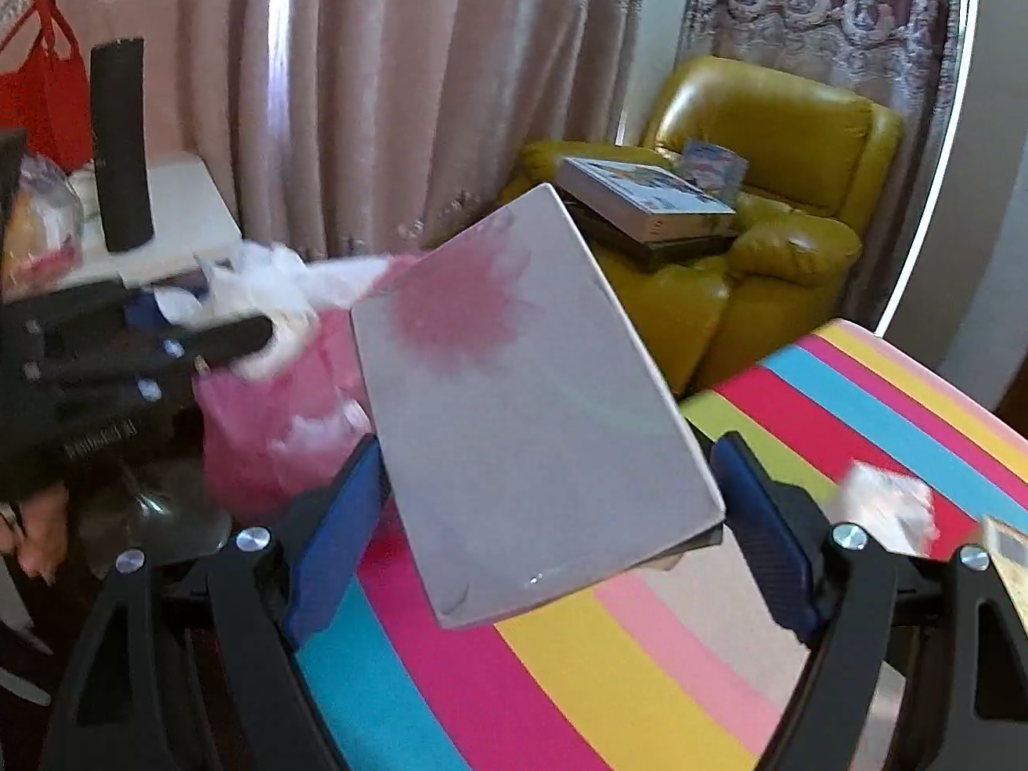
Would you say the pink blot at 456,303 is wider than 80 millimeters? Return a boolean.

false

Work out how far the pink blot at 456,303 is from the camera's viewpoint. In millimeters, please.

around 113 millimeters

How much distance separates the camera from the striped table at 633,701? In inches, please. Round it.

around 6 inches

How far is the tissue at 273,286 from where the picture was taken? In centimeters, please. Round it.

around 19 centimeters

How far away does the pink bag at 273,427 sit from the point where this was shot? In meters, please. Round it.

around 0.19 meters

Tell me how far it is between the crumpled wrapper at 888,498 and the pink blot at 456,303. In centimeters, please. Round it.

around 23 centimeters

